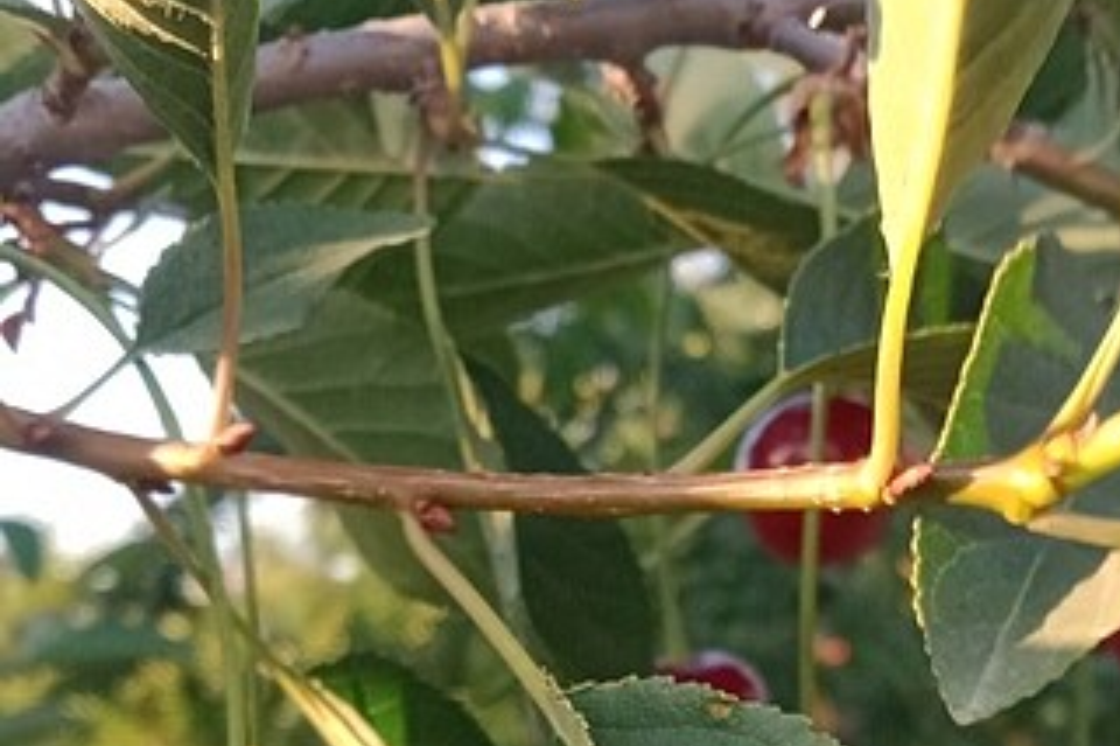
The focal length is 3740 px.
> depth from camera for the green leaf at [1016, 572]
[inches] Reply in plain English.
Somewhere near 10.8 inches.
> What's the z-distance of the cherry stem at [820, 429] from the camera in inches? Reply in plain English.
Close to 12.2 inches.
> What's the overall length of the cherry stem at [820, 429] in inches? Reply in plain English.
Looks like 2.0 inches.
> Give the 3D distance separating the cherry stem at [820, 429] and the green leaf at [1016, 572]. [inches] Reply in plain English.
About 1.6 inches, straight-line.
